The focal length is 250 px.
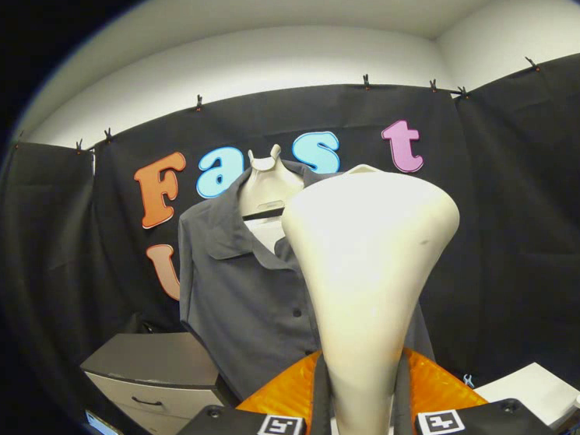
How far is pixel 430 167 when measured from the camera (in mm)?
1085

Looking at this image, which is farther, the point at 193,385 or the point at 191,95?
the point at 191,95

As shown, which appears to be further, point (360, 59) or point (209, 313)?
point (360, 59)

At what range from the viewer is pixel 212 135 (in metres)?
1.082

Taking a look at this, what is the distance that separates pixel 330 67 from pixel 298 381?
152.5 centimetres

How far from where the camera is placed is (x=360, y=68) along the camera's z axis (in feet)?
3.851

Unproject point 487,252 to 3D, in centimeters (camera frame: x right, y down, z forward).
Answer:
(98.8, 19.1, 96.9)

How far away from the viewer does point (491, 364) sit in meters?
0.835

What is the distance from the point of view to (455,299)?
101.2 centimetres

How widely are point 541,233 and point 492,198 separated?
34.0cm

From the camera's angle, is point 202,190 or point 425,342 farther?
point 202,190

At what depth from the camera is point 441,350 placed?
3.304 feet

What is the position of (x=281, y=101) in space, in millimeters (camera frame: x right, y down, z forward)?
(-82, -643, 1102)

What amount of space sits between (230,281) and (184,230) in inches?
5.84

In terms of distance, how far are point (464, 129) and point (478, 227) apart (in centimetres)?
64.6

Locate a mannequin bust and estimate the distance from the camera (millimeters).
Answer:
(267, 185), 473 millimeters

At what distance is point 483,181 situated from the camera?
971mm

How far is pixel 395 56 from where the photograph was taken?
1202mm
